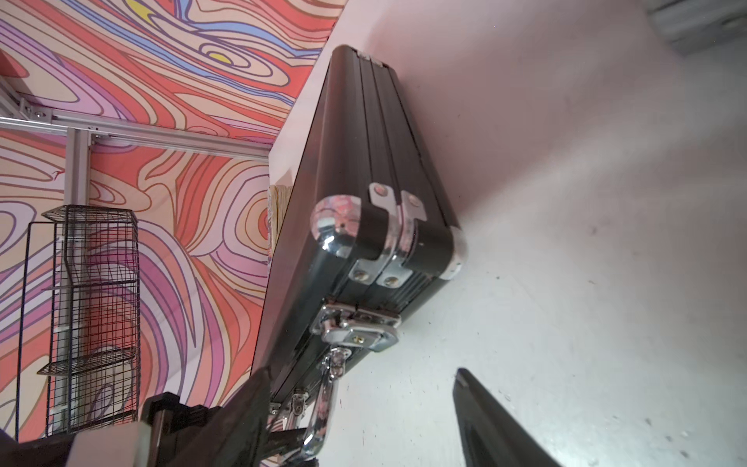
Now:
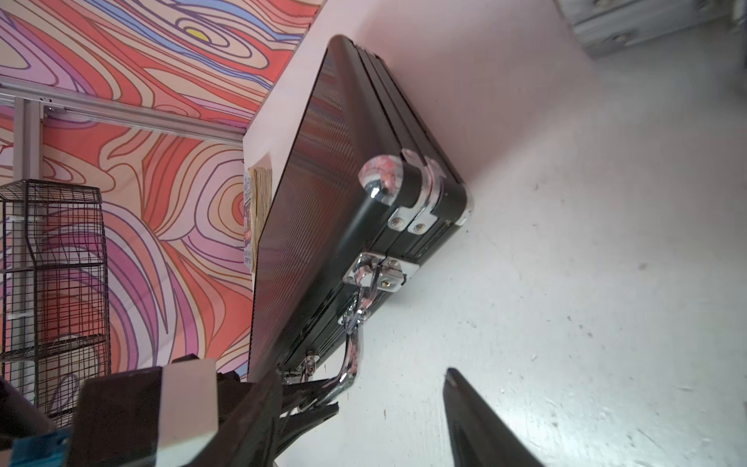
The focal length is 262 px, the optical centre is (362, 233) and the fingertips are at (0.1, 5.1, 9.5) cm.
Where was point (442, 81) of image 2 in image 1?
[463, 89]
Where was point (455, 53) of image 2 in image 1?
[479, 56]
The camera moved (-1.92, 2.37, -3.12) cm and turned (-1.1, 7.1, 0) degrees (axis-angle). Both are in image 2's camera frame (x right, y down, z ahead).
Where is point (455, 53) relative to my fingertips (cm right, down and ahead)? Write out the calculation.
Same point in image 1: (479, 56)
Lens distortion: small
Corrected for the turn = (479, 56) rotated by (1.1, -7.1, 0) degrees = (443, 57)
Shift in x = 443 − 455 = -12 px
Pixels from centre = 443 − 362 = 81 px
Depth = (focal length × move right − pixels from centre × move ahead) ÷ shift = (262 × (-1.92) − 81 × (-3.12)) ÷ (-12) = (-503.04 − (-252.72)) ÷ (-12) = -250.32 ÷ (-12) = 20.9 cm
Right of the camera ≈ 7.5 cm
Down from the camera ≈ -13.5 cm
From the fingertips = (right, down, depth) − fingertips = (7.5, -13.5, 20.9) − (0.1, 5.1, 9.5) = (7.4, -18.6, 11.4) cm
Would closing now pinch that exact spot? no
